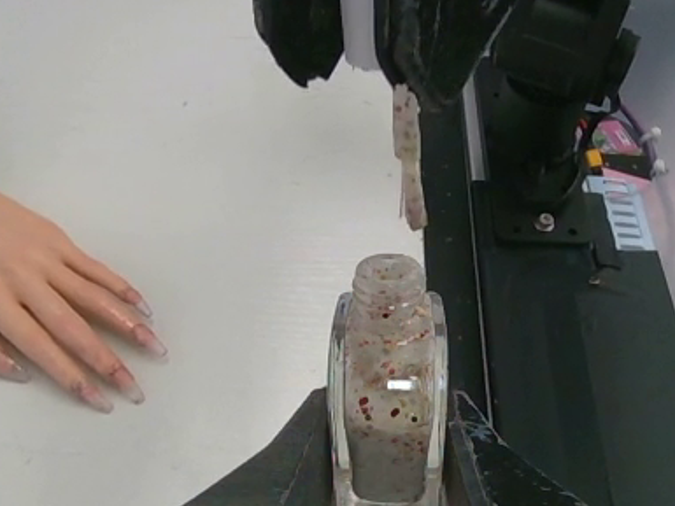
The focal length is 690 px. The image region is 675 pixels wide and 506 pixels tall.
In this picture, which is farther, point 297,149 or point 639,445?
point 297,149

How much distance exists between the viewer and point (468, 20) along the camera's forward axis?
0.088m

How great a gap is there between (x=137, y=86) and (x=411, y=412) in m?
0.509

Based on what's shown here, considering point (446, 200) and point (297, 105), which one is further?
point (297, 105)

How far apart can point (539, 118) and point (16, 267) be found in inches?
13.50

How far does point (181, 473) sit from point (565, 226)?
305 mm

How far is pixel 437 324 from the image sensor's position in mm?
122

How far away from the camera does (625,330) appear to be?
0.436 metres

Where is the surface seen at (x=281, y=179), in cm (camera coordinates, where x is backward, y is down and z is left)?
(-51.6, -5.2, 4.0)

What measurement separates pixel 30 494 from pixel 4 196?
0.619ft

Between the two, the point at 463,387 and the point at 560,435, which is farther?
the point at 463,387

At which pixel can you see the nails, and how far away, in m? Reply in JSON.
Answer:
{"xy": [128, 389], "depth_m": 0.401}

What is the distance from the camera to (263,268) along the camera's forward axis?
0.466m

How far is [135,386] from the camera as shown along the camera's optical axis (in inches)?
15.88

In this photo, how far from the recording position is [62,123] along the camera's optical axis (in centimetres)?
54.3

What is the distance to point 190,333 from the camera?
434 mm

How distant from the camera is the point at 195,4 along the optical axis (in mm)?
637

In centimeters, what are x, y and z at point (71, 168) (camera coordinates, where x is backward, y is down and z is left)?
(-51.5, -5.8, 18.8)
